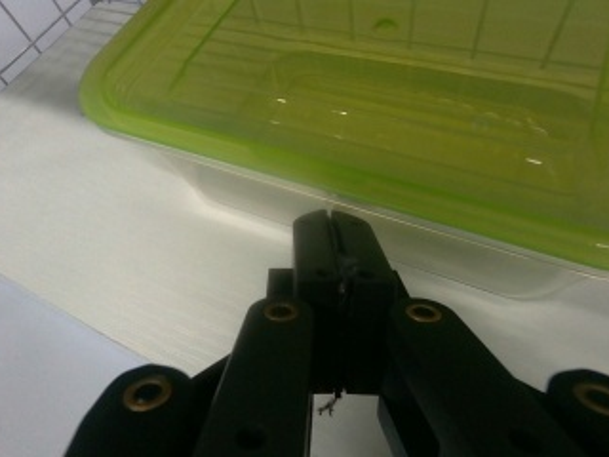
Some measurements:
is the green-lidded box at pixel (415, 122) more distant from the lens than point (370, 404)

yes

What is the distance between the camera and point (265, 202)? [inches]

Point (265, 202) sits about 5.2 inches away.

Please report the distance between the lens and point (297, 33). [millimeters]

191 millimeters.

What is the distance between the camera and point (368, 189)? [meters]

Roughly 0.081 meters.

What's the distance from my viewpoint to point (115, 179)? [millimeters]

The depth is 161 millimeters.

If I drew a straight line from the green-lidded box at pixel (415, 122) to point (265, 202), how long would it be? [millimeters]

Roughly 69 millimeters in a straight line.

